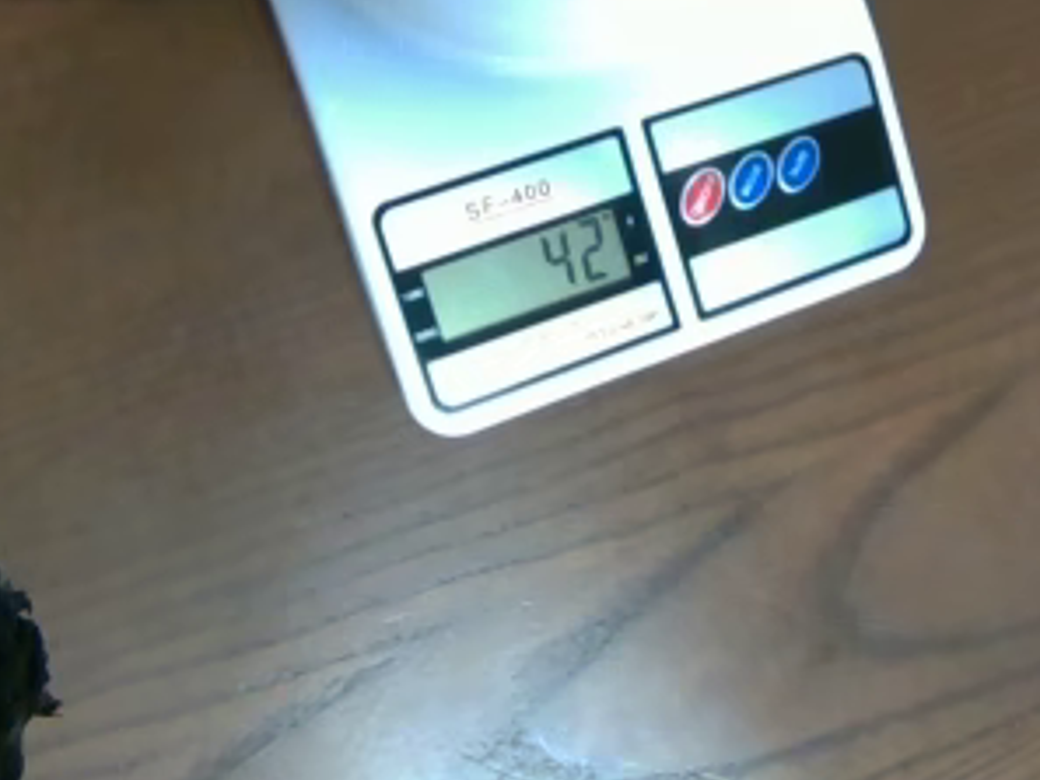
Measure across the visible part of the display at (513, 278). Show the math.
Actual size ≈ 5.0 cm
Endpoints: (437, 305), (622, 241)
Size in the image = √((622 − 437)² + (305 − 241)²) = 196 px
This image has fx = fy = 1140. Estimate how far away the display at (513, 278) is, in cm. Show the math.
Distance = focal length × actual size ÷ size in the image = 1140 × 5.0 ÷ 196 = 29.1 cm
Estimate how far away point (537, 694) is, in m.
0.301
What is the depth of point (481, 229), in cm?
28.5
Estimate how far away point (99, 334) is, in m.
0.283
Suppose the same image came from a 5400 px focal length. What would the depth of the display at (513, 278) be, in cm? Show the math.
Distance = focal length × actual size ÷ size in the image = 5400 × 5.0 ÷ 196 = 137.8 cm
